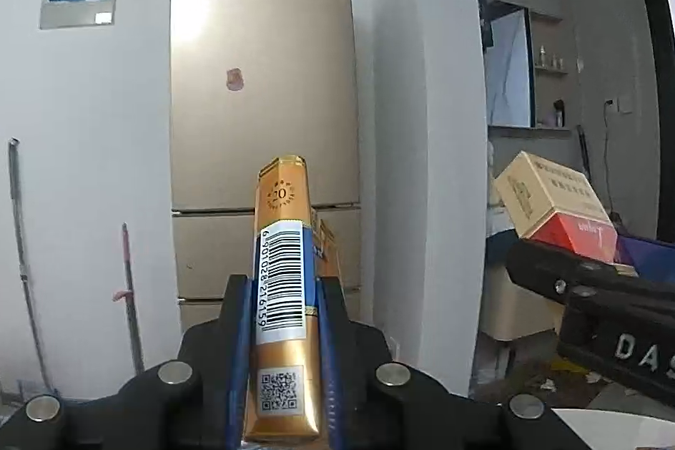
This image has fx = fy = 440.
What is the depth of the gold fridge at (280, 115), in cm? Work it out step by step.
Real size ≈ 51.7 cm
Edge pixels: (169, 118), (356, 113)
Size in pixels = √((356 - 169)² + (118 - 113)²) = 187 px
Depth = focal length · real size / size in pixels = 440 · 51.7 / 187 = 121.6 cm
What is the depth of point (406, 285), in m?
1.509
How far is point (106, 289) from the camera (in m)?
1.611
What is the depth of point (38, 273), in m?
1.560
